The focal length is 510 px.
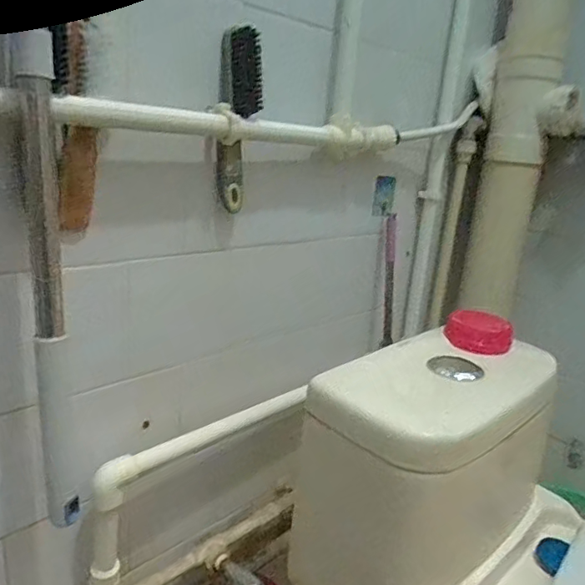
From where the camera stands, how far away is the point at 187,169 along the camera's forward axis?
623 millimetres

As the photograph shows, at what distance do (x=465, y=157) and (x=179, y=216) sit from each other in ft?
2.165

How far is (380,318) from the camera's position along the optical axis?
3.128ft

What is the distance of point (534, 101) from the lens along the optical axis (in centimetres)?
102.3

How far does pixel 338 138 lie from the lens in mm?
729

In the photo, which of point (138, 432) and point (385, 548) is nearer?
point (385, 548)

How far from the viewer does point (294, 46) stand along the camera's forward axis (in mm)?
750

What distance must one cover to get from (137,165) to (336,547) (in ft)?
1.667

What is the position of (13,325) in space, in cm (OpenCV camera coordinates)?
(-28.1, 3.4, 50.9)

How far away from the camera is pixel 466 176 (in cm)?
103.5

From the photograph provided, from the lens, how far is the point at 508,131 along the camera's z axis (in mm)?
1116

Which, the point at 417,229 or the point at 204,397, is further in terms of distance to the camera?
the point at 417,229

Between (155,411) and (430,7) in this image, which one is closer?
(155,411)

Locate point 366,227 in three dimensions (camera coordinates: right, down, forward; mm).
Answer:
(132, -116, 901)

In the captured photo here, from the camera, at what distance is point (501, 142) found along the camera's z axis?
3.790 ft

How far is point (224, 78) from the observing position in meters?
0.606

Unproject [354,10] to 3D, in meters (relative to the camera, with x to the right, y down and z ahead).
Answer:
(0.083, -0.380, 0.680)

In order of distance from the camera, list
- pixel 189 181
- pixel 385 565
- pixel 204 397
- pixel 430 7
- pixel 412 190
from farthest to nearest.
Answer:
1. pixel 412 190
2. pixel 430 7
3. pixel 204 397
4. pixel 189 181
5. pixel 385 565

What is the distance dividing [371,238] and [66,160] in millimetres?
553

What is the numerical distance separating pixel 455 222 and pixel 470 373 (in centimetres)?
51.8

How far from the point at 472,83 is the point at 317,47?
1.424 feet

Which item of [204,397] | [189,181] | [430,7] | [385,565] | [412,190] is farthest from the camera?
[412,190]

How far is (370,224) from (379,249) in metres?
0.054
